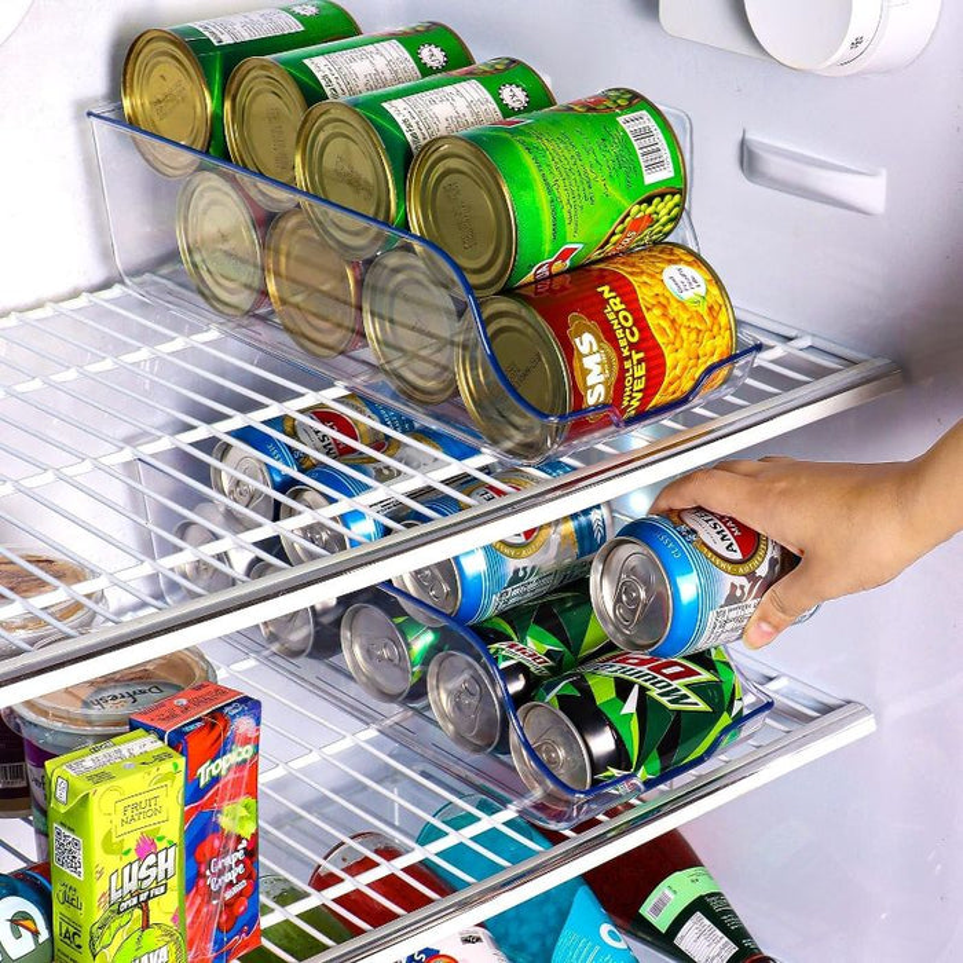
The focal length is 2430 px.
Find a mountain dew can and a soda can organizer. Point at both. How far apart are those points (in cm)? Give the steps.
Mountain dew can: at (626, 717), depth ≈ 113.7 cm
Soda can organizer: at (332, 295), depth ≈ 115.7 cm
Difference in the image plane ≈ 24.3 cm
Depth difference = 115.7 - 113.7 = 2.0 cm
Total distance = √(difference in the image plane² + depth difference²) = √(24.3² + 2.0²) = 24.4 cm
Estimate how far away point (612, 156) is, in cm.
112.1
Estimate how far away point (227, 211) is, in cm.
119.8
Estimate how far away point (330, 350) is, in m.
1.178
